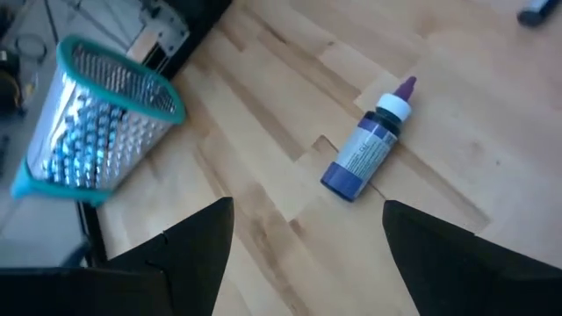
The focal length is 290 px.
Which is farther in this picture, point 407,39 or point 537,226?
point 407,39

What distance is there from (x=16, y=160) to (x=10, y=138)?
45.6cm

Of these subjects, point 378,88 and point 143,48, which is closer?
point 378,88

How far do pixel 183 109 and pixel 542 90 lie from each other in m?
0.398

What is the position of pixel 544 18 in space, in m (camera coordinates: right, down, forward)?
(0.204, -0.111, 0.220)

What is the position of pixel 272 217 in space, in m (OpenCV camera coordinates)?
(-0.011, 0.059, 0.301)

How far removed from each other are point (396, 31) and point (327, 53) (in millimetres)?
75

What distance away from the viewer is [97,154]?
0.376 metres

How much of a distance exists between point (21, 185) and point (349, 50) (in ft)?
1.498

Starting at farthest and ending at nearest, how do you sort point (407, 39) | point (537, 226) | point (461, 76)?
1. point (407, 39)
2. point (461, 76)
3. point (537, 226)

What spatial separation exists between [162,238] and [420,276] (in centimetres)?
7.4

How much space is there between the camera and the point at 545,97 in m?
0.209

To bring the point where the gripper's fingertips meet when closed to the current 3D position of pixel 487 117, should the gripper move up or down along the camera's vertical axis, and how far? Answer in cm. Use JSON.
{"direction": "up", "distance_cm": 5.4}

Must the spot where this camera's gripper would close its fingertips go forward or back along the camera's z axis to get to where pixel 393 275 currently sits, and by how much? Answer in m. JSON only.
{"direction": "forward", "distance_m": 0.119}

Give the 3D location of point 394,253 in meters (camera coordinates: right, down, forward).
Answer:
(0.039, 0.032, 0.098)

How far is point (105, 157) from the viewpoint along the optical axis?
38.7 cm

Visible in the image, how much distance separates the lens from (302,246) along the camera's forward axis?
0.275 meters

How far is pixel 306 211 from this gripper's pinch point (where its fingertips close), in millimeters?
177

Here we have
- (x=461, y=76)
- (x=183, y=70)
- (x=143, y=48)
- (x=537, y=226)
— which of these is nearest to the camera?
(x=537, y=226)

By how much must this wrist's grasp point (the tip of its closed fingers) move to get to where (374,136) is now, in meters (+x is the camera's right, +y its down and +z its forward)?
(0.065, -0.039, 0.124)

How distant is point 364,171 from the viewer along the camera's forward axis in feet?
0.777

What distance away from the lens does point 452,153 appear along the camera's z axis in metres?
0.231

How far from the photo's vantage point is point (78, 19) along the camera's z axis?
317.8 centimetres

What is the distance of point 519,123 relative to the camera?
213mm

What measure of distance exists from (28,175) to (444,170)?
1.596 feet

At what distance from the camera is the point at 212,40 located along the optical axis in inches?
17.28

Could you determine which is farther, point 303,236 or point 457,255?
point 303,236
